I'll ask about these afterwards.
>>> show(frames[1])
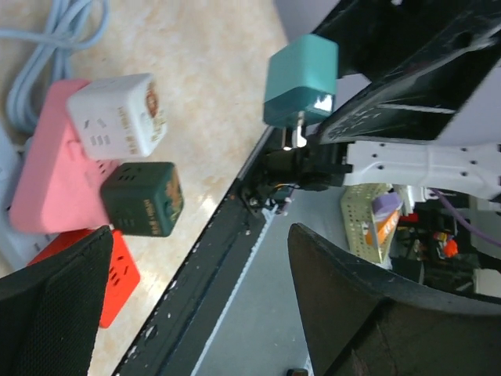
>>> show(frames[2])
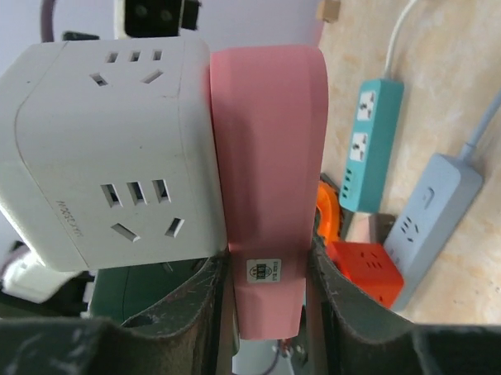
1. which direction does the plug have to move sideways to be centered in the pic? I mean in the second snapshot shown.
Left.
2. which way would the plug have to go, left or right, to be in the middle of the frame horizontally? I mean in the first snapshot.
Right.
